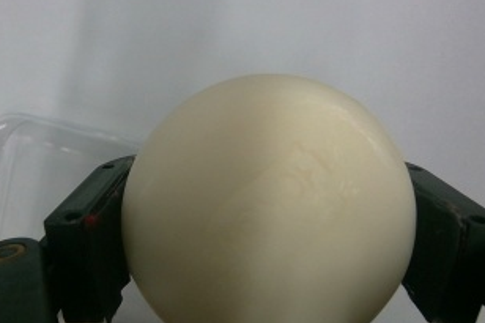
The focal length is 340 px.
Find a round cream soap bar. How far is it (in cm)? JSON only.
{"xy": [270, 202], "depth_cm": 6.8}
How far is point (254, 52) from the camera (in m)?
0.169
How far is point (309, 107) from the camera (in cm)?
6.9
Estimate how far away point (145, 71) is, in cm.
17.4
